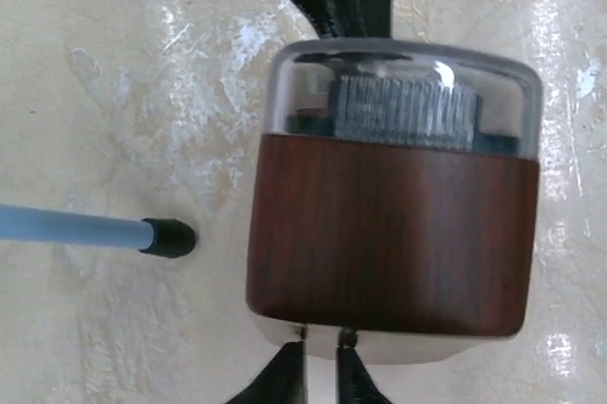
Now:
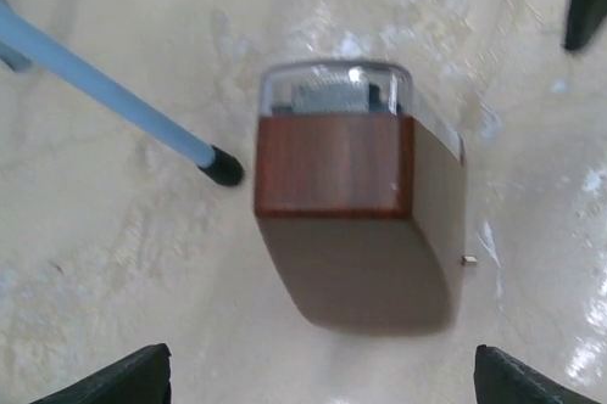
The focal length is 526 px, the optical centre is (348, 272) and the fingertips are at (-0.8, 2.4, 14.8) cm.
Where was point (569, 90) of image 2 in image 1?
out of view
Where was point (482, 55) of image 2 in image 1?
out of view
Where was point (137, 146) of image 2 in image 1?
[53, 250]
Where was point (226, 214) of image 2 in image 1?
[194, 286]
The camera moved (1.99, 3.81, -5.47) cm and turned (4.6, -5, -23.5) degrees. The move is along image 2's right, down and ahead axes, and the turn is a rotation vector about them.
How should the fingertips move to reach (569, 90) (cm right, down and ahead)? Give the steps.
Same point in image 1: out of view, so can't triangulate
Estimated depth ≈ 31.2 cm
Right of the camera ≈ 13.3 cm
Down from the camera ≈ -10.9 cm
Offset = (right, down, depth) − fingertips = (13.3, -10.9, 31.2) − (-0.8, 2.4, 14.8) = (14.1, -13.3, 16.4) cm
Would closing now pinch that exact spot? no
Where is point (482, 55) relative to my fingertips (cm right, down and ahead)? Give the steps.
Same point in image 1: out of view, so can't triangulate
Estimated depth ≈ 32.1 cm
Right of the camera ≈ 8.2 cm
Down from the camera ≈ -13.4 cm
Offset = (right, down, depth) − fingertips = (8.2, -13.4, 32.1) − (-0.8, 2.4, 14.8) = (9.0, -15.8, 17.3) cm
Would closing now pinch that exact spot? no
